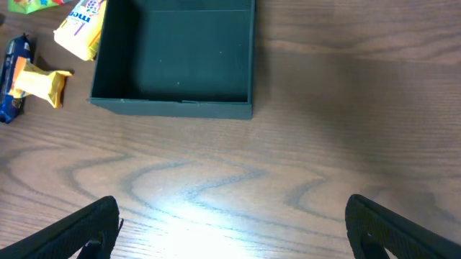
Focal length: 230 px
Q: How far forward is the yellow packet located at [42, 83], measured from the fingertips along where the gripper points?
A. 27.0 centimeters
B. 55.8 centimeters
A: A
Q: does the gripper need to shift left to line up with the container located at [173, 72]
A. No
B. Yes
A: B
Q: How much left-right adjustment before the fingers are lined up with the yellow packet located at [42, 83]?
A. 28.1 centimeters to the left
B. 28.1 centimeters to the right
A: A
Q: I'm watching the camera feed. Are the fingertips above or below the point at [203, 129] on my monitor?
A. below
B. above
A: A
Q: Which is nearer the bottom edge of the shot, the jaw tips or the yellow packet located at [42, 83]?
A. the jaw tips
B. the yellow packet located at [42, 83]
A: A
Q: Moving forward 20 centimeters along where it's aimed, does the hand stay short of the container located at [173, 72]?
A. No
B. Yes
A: B
